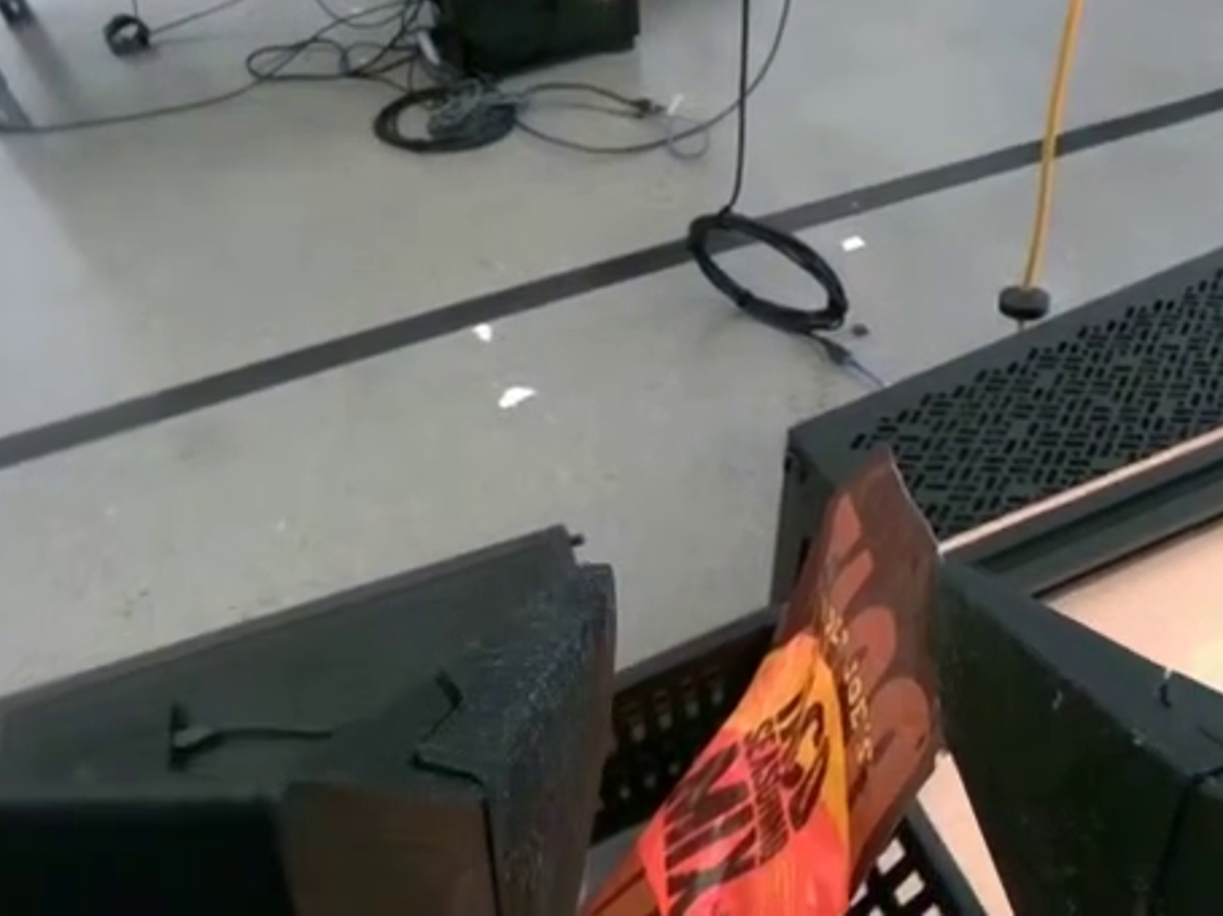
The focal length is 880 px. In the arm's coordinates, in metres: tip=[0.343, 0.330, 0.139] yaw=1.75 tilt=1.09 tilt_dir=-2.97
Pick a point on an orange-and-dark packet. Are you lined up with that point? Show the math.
Orange-and-dark packet: pixel (769, 831)
Going straight down, the gripper lands at: (728, 817)
Offset right in the image ≈ 0.007 m
Offset up in the image ≈ -0.005 m
Image right, in the arm's axes = (cos(yaw), sin(yaw)) = (cos(1.75), sin(1.75)) = (-0.178, 0.984)
Image up, in the arm's axes = (-sin(yaw), cos(yaw)) = (-0.984, -0.178)
Move = offset right × image right + offset up × image up = 0.007 × (-0.178, 0.984) + (-0.005) × (-0.984, -0.178) = (0.004, 0.008) m
New position = tip + move = (0.343, 0.330) + (0.004, 0.008) = (0.347, 0.338) m
Length of the move = √(0.004² + 0.008²) = 0.009 m
Lined up (within 0.02 m)? 0.009 < 0.02, so yes
